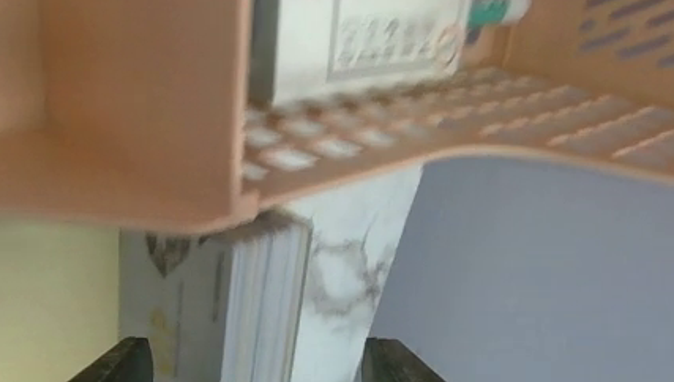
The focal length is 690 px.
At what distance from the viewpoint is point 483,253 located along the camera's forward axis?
0.42 metres

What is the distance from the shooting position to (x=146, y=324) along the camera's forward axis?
0.792ft

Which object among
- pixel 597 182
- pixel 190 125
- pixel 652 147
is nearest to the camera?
pixel 190 125

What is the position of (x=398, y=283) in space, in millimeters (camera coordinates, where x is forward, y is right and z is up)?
(451, 40, -61)

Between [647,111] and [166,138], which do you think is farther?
[647,111]

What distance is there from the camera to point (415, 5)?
264 mm

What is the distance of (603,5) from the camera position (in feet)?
1.13

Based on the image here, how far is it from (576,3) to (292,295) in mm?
217

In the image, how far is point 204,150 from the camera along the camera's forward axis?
15.5 cm

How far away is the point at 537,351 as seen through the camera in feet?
1.30

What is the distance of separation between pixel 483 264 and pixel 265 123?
0.800 feet

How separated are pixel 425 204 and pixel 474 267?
51 mm

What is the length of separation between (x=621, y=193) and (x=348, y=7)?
211 millimetres

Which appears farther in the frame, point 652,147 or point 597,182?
point 597,182

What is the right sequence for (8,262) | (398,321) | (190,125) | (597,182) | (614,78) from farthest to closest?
(398,321) > (597,182) > (614,78) > (8,262) > (190,125)

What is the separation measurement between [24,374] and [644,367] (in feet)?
0.99

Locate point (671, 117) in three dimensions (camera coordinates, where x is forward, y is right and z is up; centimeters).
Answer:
(31.1, 14.5, 3.1)

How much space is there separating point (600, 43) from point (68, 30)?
261 millimetres

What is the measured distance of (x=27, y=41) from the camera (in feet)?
0.64

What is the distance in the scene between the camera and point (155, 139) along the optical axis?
16.5cm

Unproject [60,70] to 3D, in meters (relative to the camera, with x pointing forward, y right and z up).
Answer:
(0.191, -0.078, 0.034)

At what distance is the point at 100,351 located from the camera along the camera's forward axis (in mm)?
251

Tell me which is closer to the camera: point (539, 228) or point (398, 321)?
point (539, 228)
